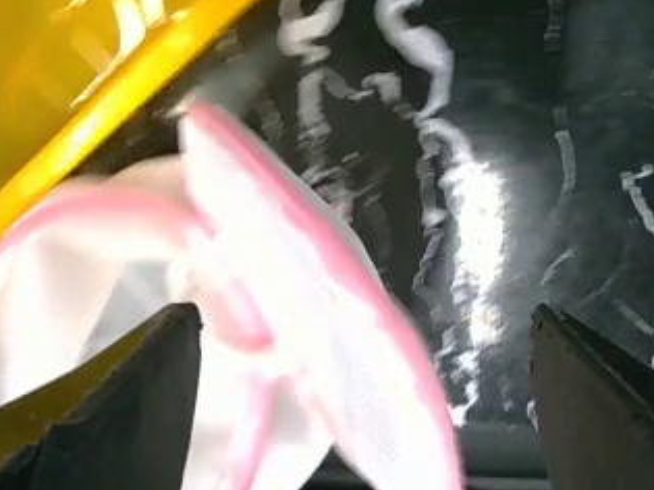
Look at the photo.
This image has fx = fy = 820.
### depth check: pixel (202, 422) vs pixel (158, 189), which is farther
pixel (202, 422)

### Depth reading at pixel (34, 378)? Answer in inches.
12.3

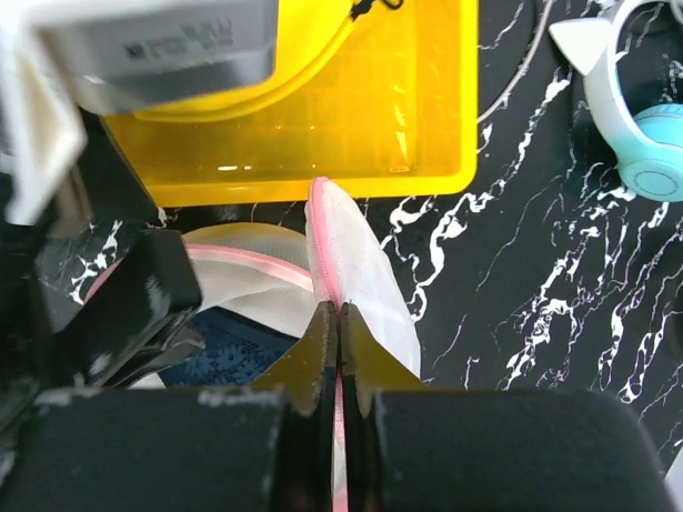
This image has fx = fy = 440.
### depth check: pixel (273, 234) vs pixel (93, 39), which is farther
pixel (273, 234)

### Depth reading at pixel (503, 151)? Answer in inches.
14.5

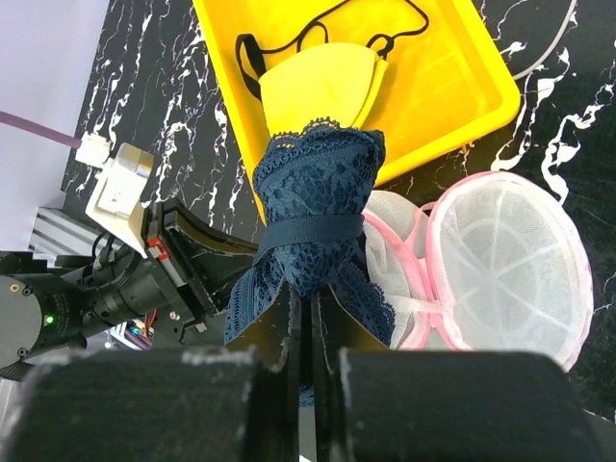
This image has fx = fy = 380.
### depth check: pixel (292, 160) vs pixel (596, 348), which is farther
pixel (596, 348)

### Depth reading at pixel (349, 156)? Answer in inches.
4.8

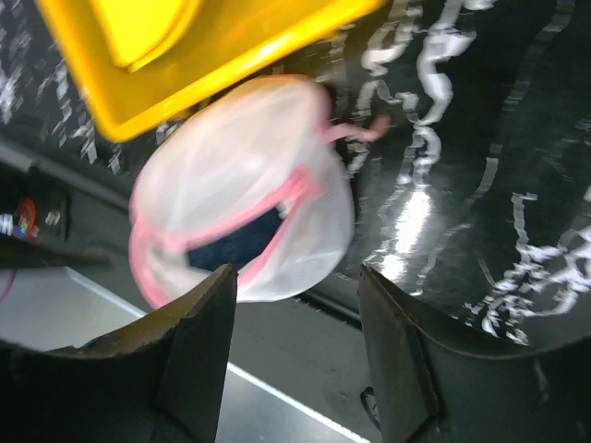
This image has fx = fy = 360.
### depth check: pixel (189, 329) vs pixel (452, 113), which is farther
pixel (452, 113)

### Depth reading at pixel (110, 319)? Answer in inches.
18.4

